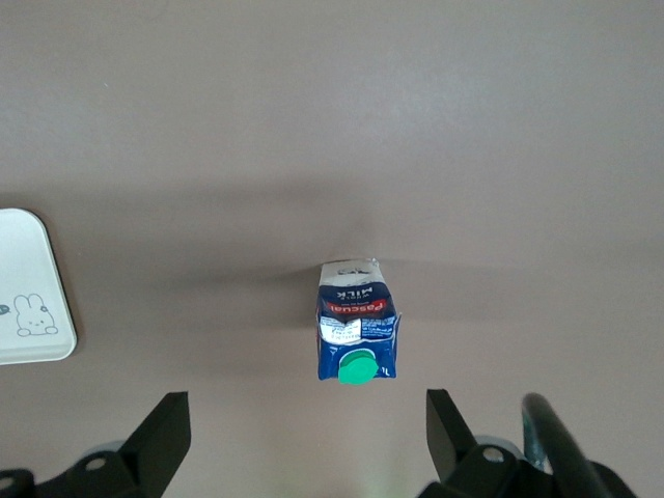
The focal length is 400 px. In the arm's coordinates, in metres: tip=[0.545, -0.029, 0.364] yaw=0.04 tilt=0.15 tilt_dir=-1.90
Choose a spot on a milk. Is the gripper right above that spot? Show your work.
Milk: at (357, 332)
Spot straight below the gripper: (338, 225)
Error right in the image ~ 0.023 m
Error up in the image ~ -0.052 m
Image right, in the arm's axes = (cos(yaw), sin(yaw)) = (cos(0.04), sin(0.04)) = (0.999, 0.040)
Image up, in the arm's axes = (-sin(yaw), cos(yaw)) = (-0.040, 0.999)
Move = error right * image right + error up * image up = 0.023 * (0.999, 0.040) + (-0.052) * (-0.040, 0.999) = (0.025, -0.051) m
Goal = tip + move = (0.545, -0.029) + (0.025, -0.051) = (0.570, -0.080) m
Distance to move = sqrt(0.025**2 + (-0.051)**2) = 0.057 m
Lined up (within 0.02 m)? 0.057 >= 0.02, so no
